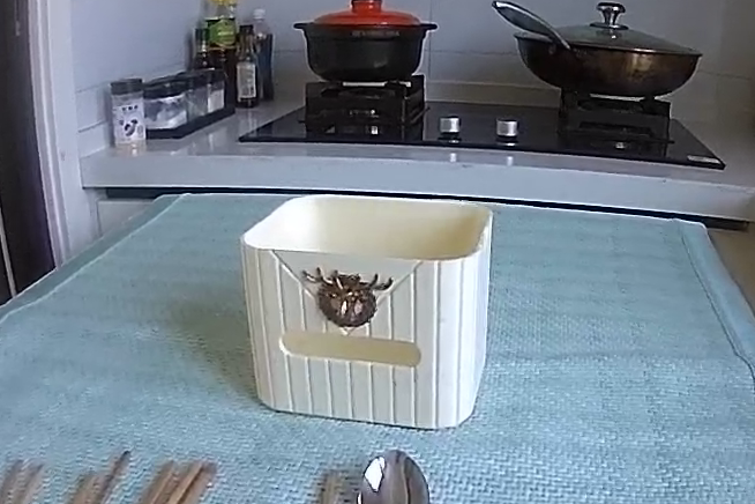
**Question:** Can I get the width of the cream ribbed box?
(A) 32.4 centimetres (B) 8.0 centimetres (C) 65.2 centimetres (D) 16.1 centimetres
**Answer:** D

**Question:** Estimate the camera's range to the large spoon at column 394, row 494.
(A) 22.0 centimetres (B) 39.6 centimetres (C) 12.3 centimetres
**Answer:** B

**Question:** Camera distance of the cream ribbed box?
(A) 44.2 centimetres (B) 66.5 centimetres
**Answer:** A

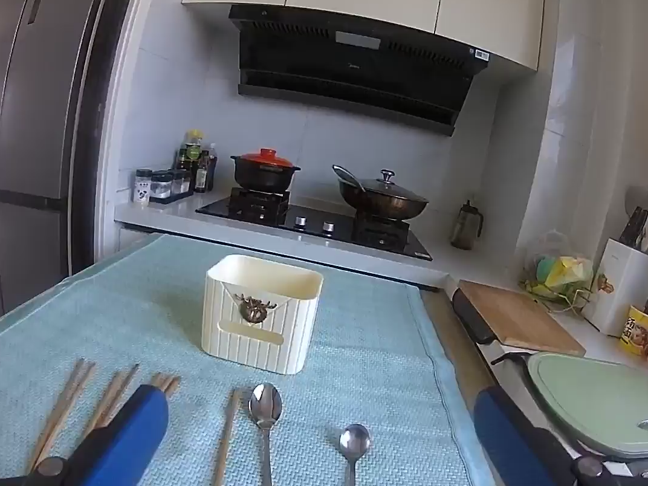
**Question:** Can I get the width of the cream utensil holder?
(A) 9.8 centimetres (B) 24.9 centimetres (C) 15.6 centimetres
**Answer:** C

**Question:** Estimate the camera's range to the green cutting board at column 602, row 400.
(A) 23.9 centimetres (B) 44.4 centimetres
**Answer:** B

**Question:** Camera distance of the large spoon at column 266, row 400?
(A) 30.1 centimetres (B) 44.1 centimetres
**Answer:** B

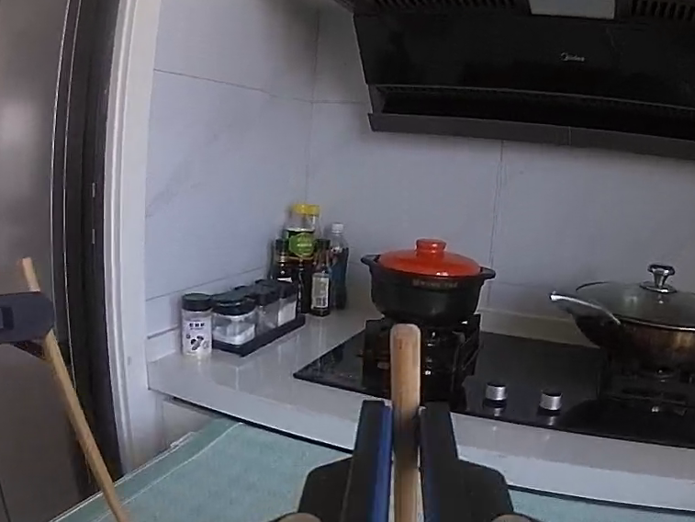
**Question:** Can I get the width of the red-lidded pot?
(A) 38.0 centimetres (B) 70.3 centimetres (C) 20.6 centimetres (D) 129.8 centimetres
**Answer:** C

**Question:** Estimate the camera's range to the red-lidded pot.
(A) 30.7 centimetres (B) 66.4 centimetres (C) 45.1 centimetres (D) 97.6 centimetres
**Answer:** D

